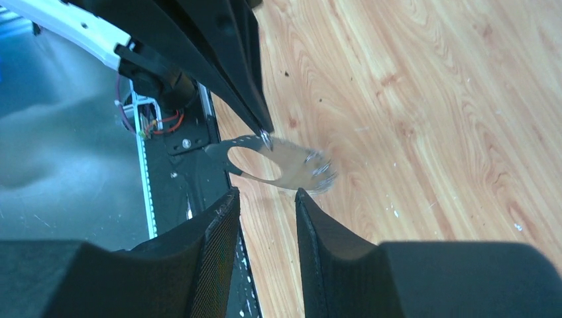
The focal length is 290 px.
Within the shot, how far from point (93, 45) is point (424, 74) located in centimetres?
46.0

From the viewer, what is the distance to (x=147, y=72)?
13.53 inches

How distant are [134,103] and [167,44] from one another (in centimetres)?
40.2

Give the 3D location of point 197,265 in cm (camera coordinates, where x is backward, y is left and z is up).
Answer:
(-7.0, 2.0, -2.6)

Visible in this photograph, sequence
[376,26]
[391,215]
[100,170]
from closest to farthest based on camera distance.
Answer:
[391,215], [100,170], [376,26]

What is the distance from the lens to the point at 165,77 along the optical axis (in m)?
0.348

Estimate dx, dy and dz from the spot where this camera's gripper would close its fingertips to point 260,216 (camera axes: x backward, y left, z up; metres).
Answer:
(-0.256, 0.020, -0.065)

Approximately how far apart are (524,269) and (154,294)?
56 mm

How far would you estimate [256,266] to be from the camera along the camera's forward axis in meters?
0.385

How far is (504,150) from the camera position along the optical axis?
39.9 cm

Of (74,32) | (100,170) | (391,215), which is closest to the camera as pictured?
(74,32)

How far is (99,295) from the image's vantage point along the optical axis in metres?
0.037

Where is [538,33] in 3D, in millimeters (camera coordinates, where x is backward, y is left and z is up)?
(-449, -413, 197)

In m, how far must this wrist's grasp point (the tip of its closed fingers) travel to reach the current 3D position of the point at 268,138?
0.055

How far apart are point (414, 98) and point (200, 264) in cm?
44.7

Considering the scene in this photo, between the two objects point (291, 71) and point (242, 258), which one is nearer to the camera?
point (242, 258)

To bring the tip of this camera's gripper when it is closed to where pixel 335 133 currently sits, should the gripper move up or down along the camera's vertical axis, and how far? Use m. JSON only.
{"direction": "up", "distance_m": 0.056}

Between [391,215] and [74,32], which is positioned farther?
[391,215]

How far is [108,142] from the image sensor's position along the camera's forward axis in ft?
1.528

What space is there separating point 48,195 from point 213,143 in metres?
0.275

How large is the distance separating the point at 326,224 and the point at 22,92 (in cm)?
65.5

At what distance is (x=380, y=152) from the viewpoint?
1.366 feet

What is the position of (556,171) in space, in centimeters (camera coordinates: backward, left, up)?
(-38.3, -37.7, -2.0)

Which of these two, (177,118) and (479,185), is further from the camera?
(177,118)

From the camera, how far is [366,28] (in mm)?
484

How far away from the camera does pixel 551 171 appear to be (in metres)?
0.384

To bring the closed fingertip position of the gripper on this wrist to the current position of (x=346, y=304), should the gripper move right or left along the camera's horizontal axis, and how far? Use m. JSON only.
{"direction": "right", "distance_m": 0.018}
